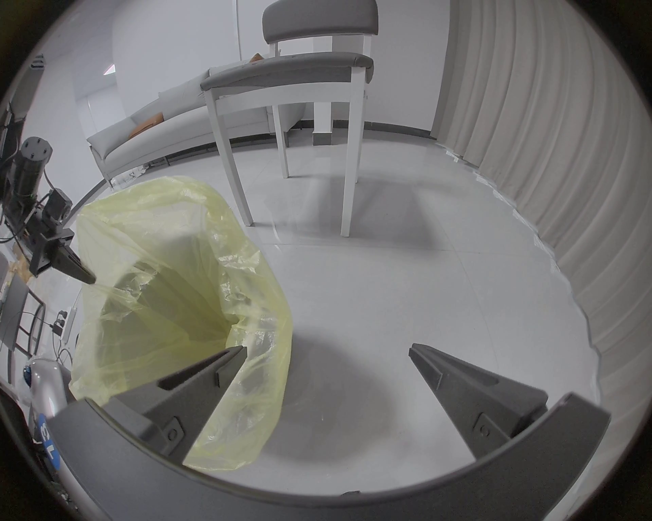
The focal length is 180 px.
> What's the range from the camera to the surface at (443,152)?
~1.260 meters
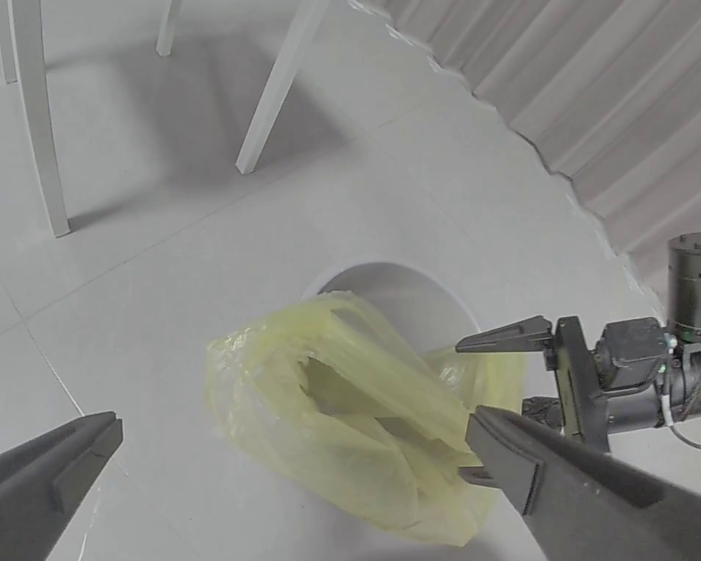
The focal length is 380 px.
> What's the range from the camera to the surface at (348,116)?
~0.876 meters
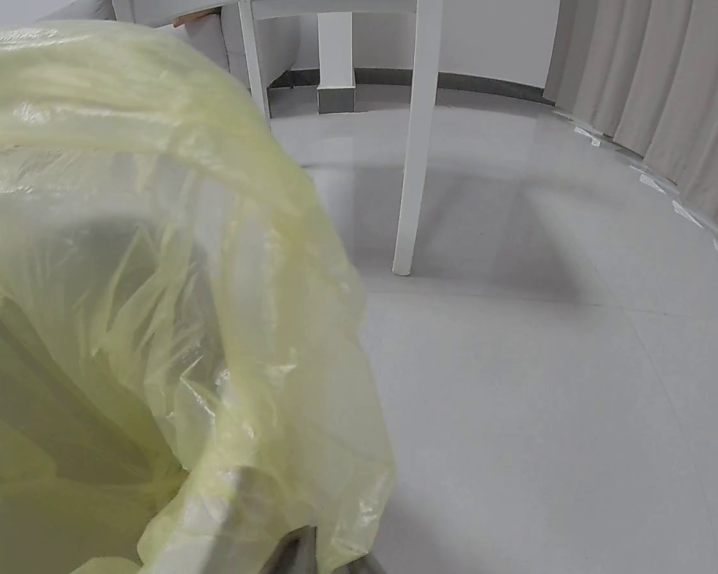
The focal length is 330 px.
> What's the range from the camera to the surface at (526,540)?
~0.223 meters
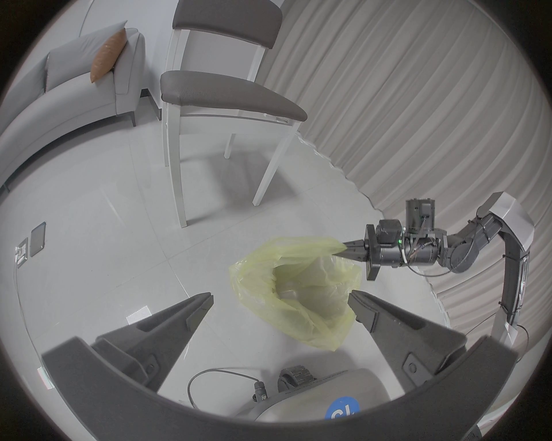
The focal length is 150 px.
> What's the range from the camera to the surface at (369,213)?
~1.163 meters
